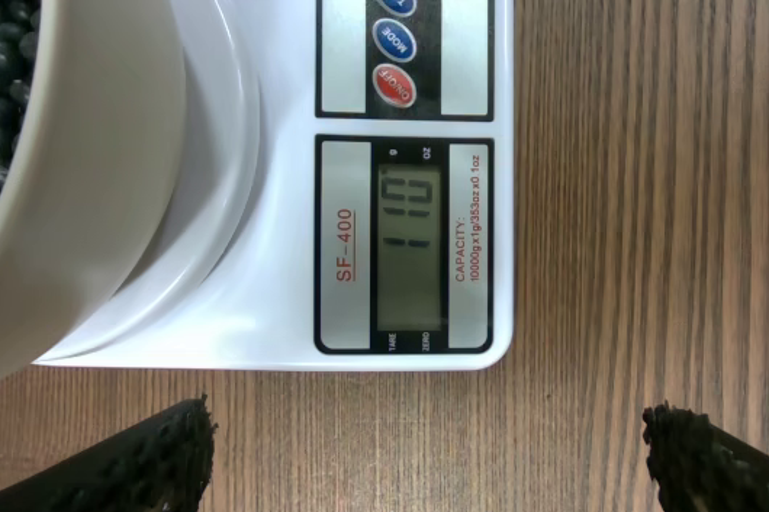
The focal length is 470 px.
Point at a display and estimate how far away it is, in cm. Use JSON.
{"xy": [406, 212], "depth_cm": 14.7}
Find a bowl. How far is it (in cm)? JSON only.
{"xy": [95, 168], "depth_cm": 7.9}
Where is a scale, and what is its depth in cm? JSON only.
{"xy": [327, 263], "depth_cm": 14.6}
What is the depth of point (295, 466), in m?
0.168
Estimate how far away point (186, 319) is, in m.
0.146
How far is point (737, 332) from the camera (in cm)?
16.1
